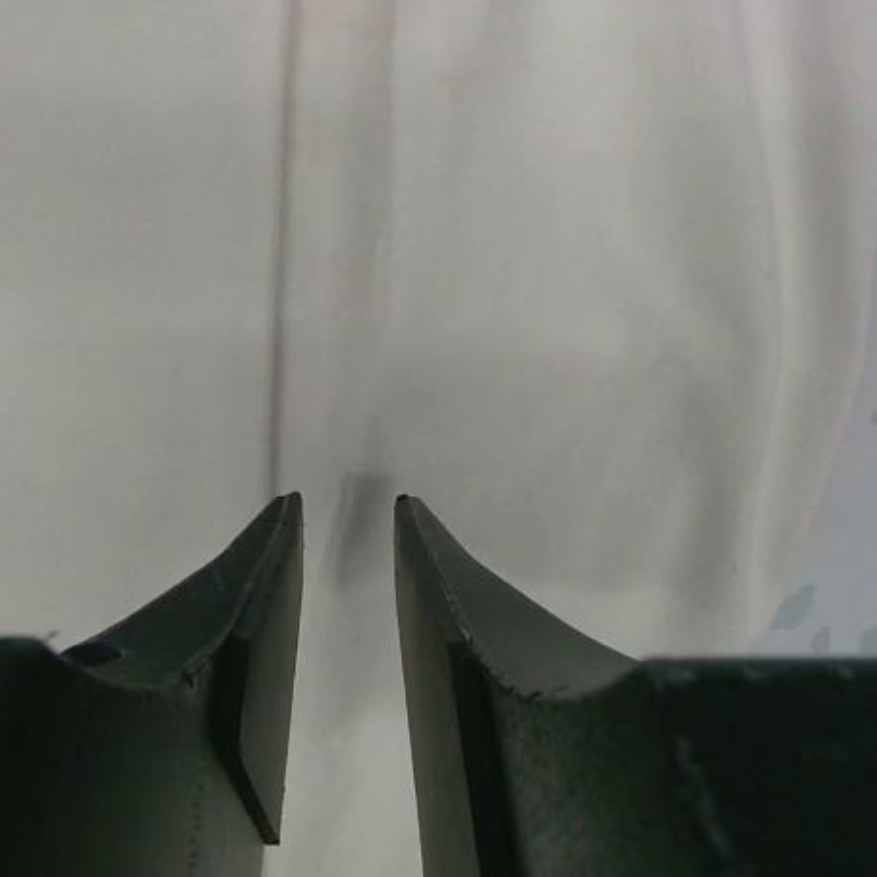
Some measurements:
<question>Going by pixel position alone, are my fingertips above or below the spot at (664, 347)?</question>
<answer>In the photo, the fingertips are below the spot at (664, 347).</answer>
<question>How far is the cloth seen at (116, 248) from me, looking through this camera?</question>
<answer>15.8cm from the camera.</answer>
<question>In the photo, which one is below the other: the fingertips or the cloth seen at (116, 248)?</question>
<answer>The fingertips appear below the cloth seen at (116, 248) in the photo.</answer>
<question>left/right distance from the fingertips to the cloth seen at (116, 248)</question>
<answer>Close to 4.8cm to the left.</answer>
